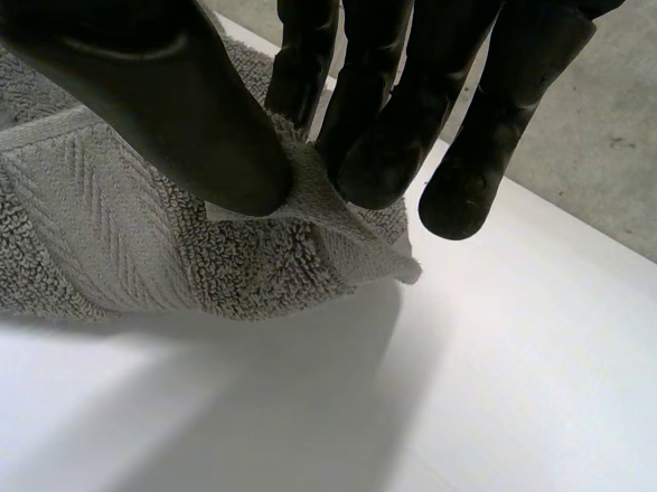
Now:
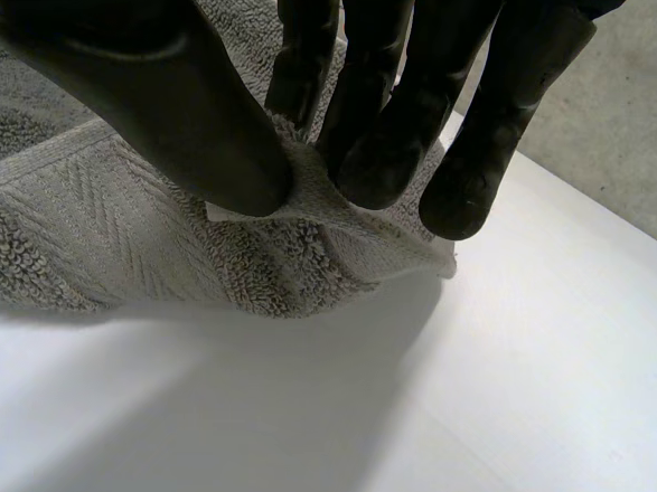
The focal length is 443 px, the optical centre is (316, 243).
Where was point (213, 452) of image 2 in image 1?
[167, 487]
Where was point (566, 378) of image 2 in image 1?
[522, 384]
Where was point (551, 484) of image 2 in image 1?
[505, 490]
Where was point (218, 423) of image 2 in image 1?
[173, 457]
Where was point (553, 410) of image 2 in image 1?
[508, 418]
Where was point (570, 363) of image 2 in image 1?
[525, 370]
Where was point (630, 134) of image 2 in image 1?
[582, 141]
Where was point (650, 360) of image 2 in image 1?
[604, 360]
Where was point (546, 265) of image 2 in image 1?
[504, 274]
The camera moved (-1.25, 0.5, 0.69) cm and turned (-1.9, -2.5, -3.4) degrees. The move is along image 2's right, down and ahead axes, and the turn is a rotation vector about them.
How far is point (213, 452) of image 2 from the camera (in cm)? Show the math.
Same point in image 1: (167, 487)
Lens distortion: small
Corrected for the turn = (167, 487) rotated by (1.9, 2.5, 3.4) degrees = (177, 457)
Parallax in x = 177 - 213 = -36 px
Pixels from centre = 177 - 316 = -139 px
Depth = (focal length * move right - pixels from centre * move ahead) / parallax = (443 * (-1.25) - (-139) * 0.69) / (-36) = (-553.75 - (-95.91)) / (-36) = -457.84 / (-36) = 12.7 cm
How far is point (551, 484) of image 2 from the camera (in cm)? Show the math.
Same point in image 1: (505, 490)
Lens distortion: small
Corrected for the turn = (505, 490) rotated by (1.9, 2.5, 3.4) degrees = (510, 487)
Parallax in x = 510 - 551 = -41 px
Pixels from centre = 510 - 316 = 194 px
Depth = (focal length * move right - pixels from centre * move ahead) / parallax = (443 * (-1.25) - 194 * 0.69) / (-41) = (-553.75 - 133.86) / (-41) = -687.61 / (-41) = 16.8 cm
